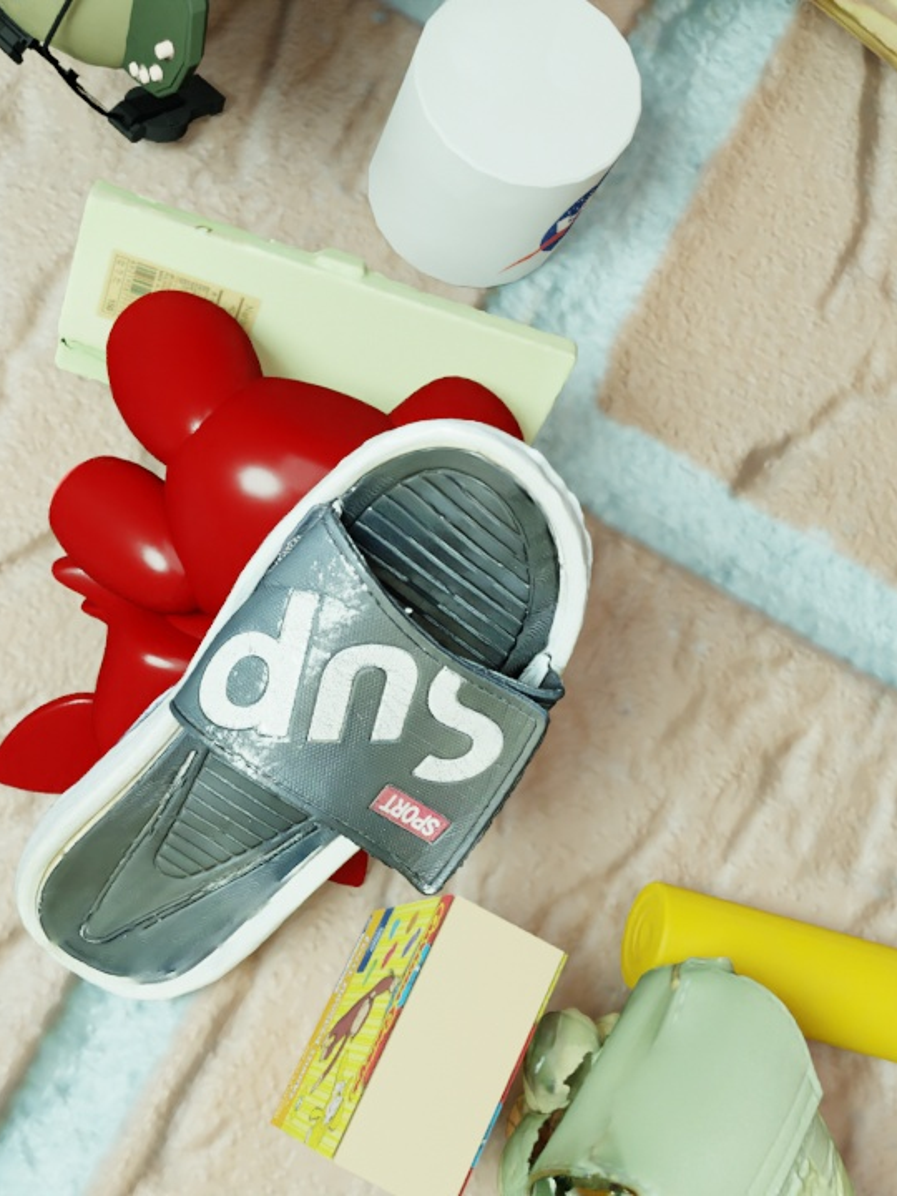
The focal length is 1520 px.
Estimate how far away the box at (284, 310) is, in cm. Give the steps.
Endpoints: (70, 274), (549, 415)
Physical size ≈ 19.5 cm
Size in the image = √((549 − 70)² + (415 − 274)²) = 499 px
Distance = focal length × physical size ÷ size in the image = 1520 × 19.5 ÷ 499 = 59.4 cm
